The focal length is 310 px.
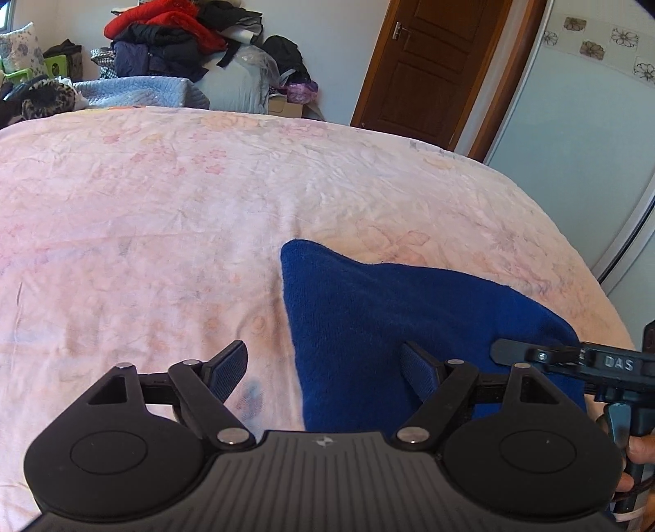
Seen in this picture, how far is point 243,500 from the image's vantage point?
0.134ft

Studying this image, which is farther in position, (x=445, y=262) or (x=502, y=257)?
(x=502, y=257)

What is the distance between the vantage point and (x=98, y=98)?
555 millimetres

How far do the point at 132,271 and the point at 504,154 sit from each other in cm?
138.7

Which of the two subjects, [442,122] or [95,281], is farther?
[442,122]

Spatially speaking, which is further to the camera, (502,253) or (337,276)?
(502,253)

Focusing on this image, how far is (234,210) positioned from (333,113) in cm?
217.0

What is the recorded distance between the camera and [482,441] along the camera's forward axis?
2.10 inches

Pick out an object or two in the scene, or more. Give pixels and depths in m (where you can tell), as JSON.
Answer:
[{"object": "wooden door", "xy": [430, 70], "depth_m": 1.850}, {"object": "pale wardrobe", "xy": [581, 135]}, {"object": "pink flowered bedspread", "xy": [164, 205], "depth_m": 0.265}, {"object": "dark blue fleece garment", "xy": [414, 323], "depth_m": 0.170}]

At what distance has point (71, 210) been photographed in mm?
224

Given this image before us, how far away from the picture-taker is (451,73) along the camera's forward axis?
1.863 m

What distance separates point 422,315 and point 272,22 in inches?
89.14

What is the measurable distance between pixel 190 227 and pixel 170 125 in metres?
0.279

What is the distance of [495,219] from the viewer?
1.394 feet

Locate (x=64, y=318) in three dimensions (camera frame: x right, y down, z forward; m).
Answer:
(-0.181, 0.032, 0.156)

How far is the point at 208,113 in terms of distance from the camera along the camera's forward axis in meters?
0.469

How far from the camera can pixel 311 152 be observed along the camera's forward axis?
423 millimetres

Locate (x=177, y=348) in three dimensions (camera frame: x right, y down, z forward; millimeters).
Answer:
(-92, 47, 173)
